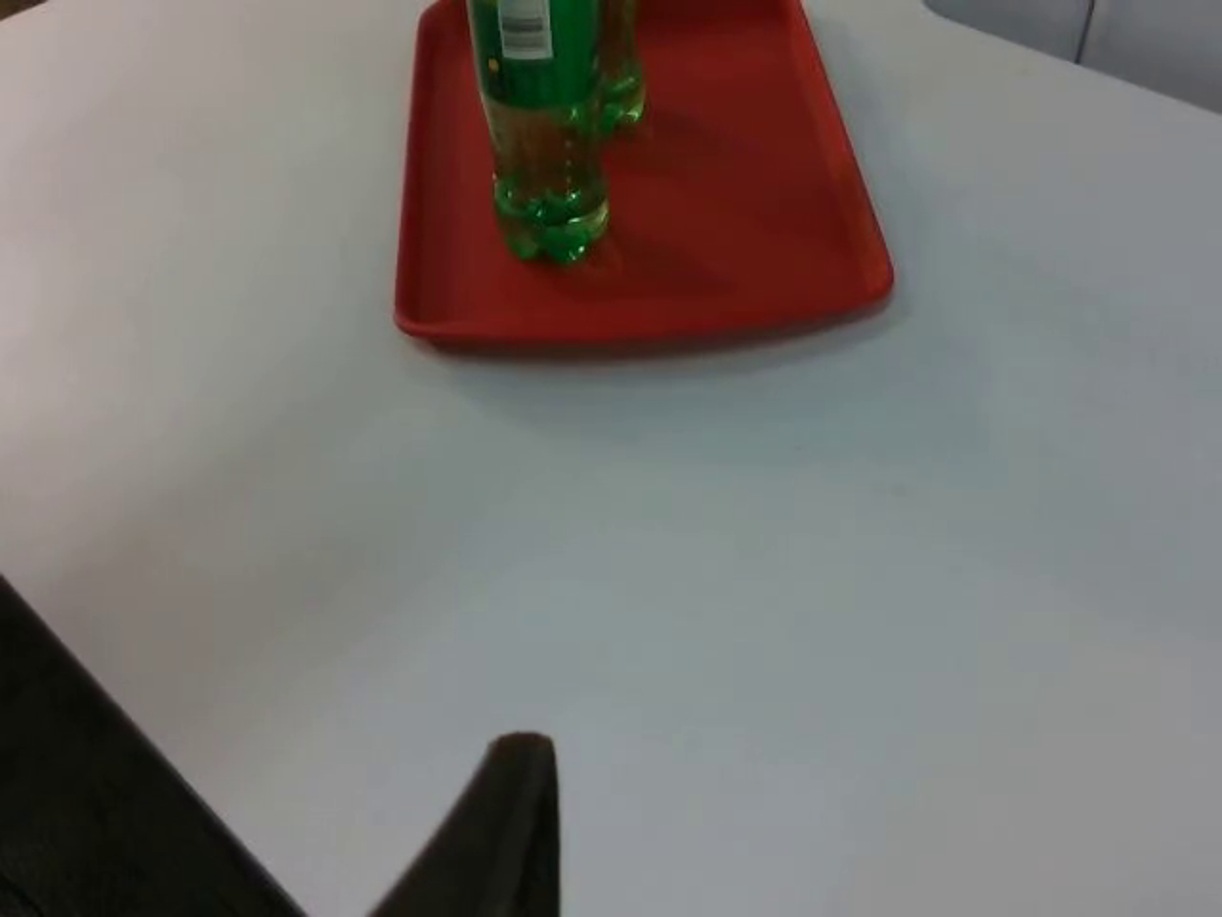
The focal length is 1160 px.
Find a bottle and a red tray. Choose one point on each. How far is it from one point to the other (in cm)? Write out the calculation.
Bottle: pixel (537, 46), depth ≈ 53.0 cm
Red tray: pixel (745, 228), depth ≈ 63.7 cm
Gap across the image ≈ 12.1 cm
Depth gap = 63.7 − 53.0 = 10.7 cm
Straight-line distance = √(gap across the image² + depth gap²) = √(12.1² + 10.7²) = 16.2 cm
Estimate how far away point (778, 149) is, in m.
0.685
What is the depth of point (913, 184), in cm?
65.9
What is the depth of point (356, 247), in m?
0.649
